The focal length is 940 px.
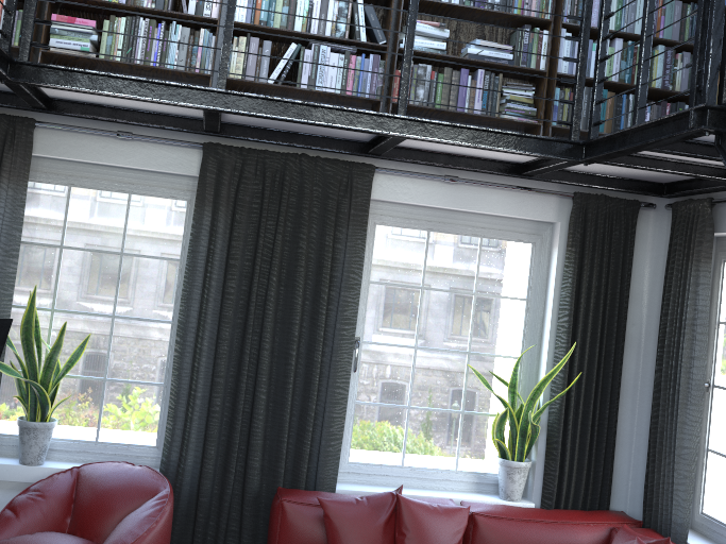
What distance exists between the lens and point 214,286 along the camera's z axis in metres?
5.00

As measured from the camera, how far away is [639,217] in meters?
5.50

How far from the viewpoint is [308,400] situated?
16.6 feet

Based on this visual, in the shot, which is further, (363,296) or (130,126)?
(363,296)

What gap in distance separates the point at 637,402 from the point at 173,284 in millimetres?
2743

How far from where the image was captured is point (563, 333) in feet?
17.5

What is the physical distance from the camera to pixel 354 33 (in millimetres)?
4971

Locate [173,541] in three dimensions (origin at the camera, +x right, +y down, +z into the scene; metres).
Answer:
(-0.97, 1.38, 4.97)

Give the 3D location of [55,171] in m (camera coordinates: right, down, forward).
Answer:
(-1.66, -0.55, 5.11)

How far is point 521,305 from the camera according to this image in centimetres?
554

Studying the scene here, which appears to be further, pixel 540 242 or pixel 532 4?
pixel 540 242

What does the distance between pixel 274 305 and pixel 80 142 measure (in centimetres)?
135

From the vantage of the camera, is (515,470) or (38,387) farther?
(515,470)

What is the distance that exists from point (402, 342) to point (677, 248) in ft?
5.32

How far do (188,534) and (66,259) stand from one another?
1.60m

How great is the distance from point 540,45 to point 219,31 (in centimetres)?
177

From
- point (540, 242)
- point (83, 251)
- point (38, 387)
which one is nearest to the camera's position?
point (38, 387)

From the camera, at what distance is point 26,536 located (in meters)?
4.34

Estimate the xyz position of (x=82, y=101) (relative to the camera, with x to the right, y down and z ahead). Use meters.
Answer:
(-1.47, -0.89, 4.91)

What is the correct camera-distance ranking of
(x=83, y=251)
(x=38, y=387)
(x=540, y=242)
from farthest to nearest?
(x=540, y=242) > (x=83, y=251) > (x=38, y=387)

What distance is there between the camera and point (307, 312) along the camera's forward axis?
511 centimetres

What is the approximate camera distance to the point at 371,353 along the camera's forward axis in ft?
17.8

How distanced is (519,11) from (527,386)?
215cm
